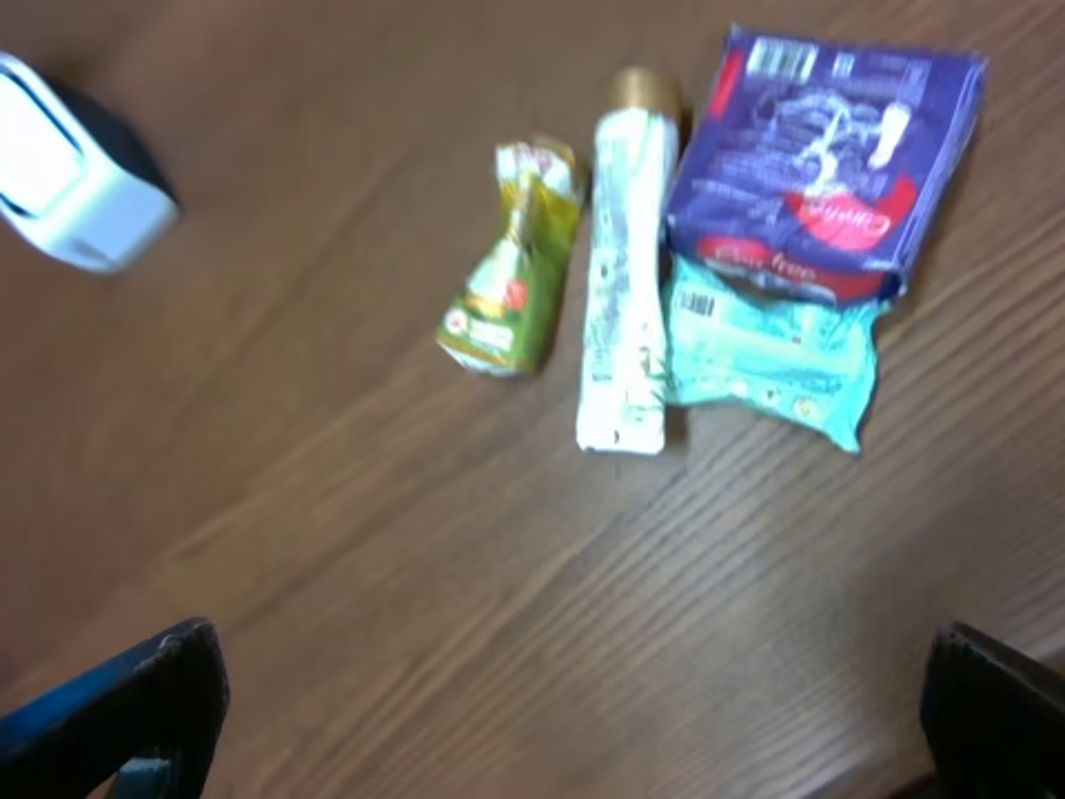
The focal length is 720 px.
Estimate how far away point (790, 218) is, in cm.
34.1
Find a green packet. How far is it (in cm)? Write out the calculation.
Pixel: (500, 320)
Edge pixels: (481, 372), (557, 145)
Size in the image = sqrt((557 - 481)^2 + (372 - 145)^2) = 239 px
True size: about 13.8 cm
Distance = focal length * true size / size in the image = 720 * 13.8 / 239 = 41.6 cm
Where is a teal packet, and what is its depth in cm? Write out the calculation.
Pixel: (766, 354)
Edge pixels: (668, 332), (876, 380)
Size in the image = sqrt((876 - 668)^2 + (380 - 332)^2) = 213 px
True size: about 11.0 cm
Distance = focal length * true size / size in the image = 720 * 11.0 / 213 = 37.2 cm
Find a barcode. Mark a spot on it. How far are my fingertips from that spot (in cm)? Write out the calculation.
Where the fingertips would meet: pixel (568, 660), depth: about 9.5 cm
Barcode: pixel (782, 58), depth: about 36.6 cm
Ahead = object depth - fingertip depth = 36.6 - 9.5 = 27.1 cm
Right of the fingertips: about 10.8 cm
Down from the fingertips: about -20.7 cm
Straight-line distance = sqrt(ahead^2 + right^2 + down^2) = sqrt(27.1^2 + 10.8^2 + (-20.7)^2) = 35.8 cm
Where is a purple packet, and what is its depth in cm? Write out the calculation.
Pixel: (839, 120)
Edge pixels: (773, 289), (863, 48)
Size in the image = sqrt((863 - 773)^2 + (289 - 48)^2) = 257 px
True size: about 12.5 cm
Distance = focal length * true size / size in the image = 720 * 12.5 / 257 = 35.0 cm
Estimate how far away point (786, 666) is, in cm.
39.5
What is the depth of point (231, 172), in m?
0.537
